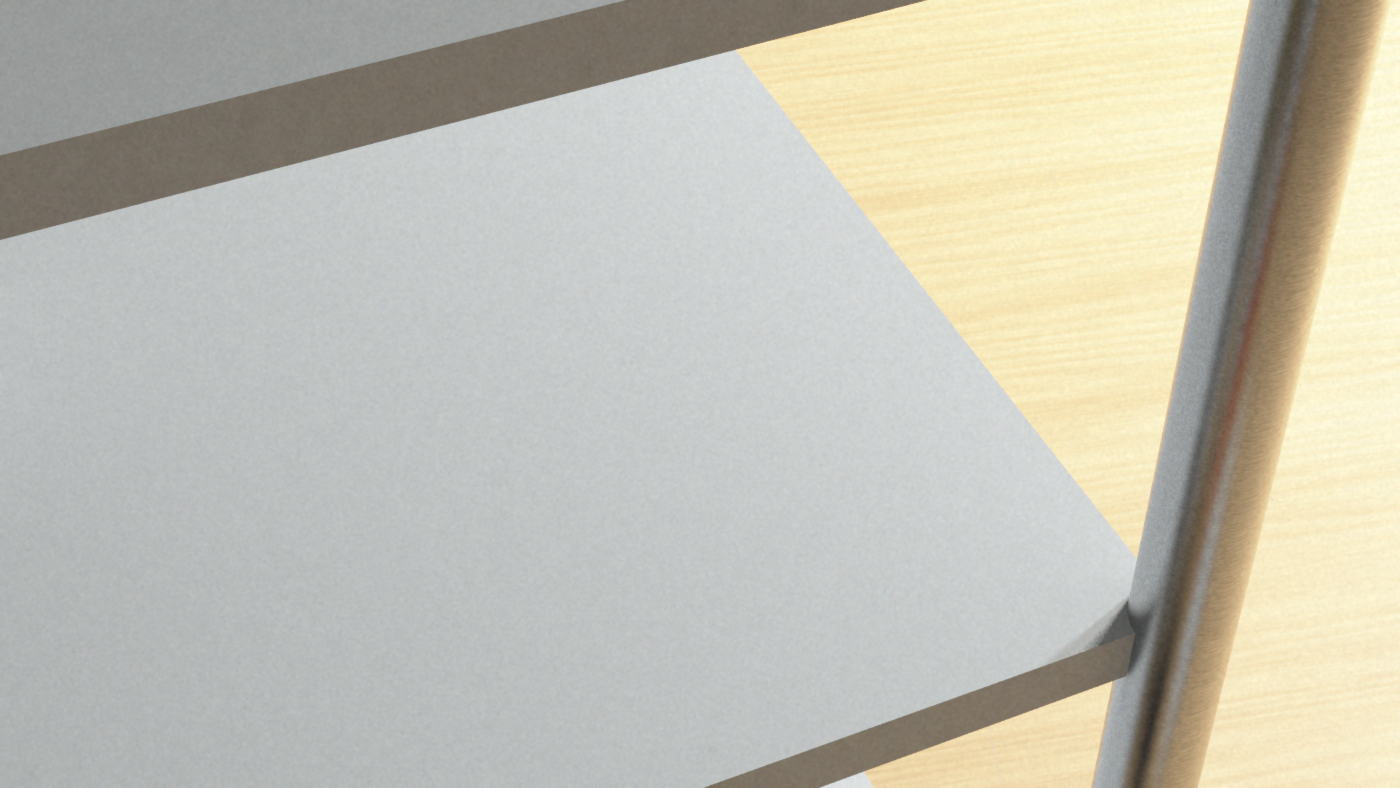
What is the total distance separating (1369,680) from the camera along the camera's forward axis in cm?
76.2

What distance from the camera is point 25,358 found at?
430 millimetres

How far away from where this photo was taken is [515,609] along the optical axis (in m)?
0.392

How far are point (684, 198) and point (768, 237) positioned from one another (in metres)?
0.018

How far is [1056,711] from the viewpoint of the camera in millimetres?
751

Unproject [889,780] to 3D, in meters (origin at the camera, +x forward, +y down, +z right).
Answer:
(0.731, 0.110, 0.054)

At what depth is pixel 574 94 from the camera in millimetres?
486

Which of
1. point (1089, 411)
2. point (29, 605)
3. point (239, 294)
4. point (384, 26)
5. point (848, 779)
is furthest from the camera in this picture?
point (1089, 411)

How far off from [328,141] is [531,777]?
0.133 metres

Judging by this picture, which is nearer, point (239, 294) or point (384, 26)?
point (384, 26)

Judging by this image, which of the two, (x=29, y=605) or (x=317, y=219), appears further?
(x=317, y=219)

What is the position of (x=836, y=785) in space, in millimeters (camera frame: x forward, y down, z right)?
(543, 83, 29)

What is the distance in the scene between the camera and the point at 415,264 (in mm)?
449

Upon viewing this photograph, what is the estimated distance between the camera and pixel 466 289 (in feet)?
1.460

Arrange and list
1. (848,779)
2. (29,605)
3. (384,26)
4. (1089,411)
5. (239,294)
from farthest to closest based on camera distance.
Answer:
(1089,411) → (848,779) → (239,294) → (29,605) → (384,26)

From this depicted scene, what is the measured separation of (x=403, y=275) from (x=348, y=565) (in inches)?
2.70

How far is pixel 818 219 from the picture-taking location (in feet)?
1.511

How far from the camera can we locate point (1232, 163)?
1.076 feet

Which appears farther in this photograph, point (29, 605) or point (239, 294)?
point (239, 294)

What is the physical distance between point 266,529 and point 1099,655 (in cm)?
13.1

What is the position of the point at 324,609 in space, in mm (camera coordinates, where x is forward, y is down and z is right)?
(391, 33, -57)

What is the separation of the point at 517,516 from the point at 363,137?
0.148m

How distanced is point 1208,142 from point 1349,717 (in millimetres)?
273
